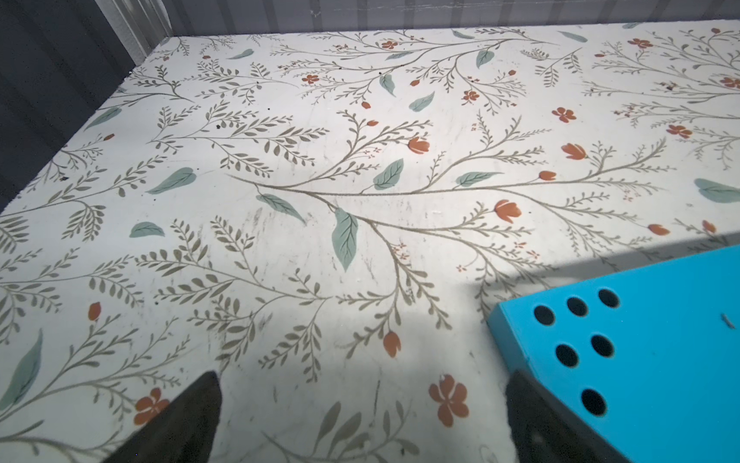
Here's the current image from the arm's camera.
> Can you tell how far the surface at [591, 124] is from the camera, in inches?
9 inches
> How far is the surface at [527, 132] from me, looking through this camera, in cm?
21 centimeters
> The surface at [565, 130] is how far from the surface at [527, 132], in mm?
28 millimeters
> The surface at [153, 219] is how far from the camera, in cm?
18 centimeters
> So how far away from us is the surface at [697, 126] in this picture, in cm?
21 centimeters
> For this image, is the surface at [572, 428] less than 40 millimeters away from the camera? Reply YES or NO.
NO
